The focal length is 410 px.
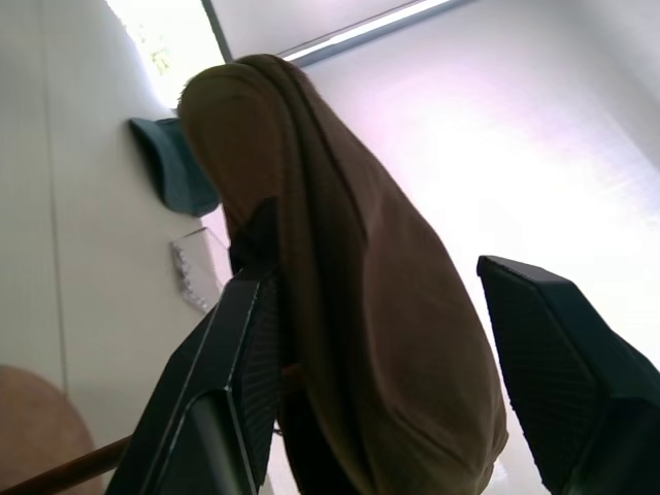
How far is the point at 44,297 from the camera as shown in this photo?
1.021ft

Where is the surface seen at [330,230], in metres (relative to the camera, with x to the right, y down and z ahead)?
(0.001, -0.003, 0.089)

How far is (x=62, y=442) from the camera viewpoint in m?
0.25

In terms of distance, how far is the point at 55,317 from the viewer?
0.31 metres

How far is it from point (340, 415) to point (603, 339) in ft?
0.17

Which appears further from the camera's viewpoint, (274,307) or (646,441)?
(274,307)

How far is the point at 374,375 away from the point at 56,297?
330 millimetres

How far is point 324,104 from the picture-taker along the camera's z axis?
10.3cm

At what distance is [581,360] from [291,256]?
56 mm

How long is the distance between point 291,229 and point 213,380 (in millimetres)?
39

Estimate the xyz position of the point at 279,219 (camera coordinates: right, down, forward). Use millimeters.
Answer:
(-10, -6, 93)

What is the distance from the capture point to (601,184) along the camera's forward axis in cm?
90.9

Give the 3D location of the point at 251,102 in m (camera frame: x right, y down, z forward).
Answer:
(-0.019, -0.036, 0.102)

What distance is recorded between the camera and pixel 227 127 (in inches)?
4.27

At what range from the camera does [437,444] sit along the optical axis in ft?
0.29

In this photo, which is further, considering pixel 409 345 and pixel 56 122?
pixel 56 122

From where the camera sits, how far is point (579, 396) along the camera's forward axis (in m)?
0.06

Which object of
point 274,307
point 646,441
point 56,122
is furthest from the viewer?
point 56,122

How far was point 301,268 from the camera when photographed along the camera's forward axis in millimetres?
87

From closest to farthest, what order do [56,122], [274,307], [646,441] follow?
[646,441] → [274,307] → [56,122]

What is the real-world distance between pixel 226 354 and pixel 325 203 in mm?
41

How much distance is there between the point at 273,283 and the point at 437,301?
45 mm

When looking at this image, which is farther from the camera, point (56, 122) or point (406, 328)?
point (56, 122)
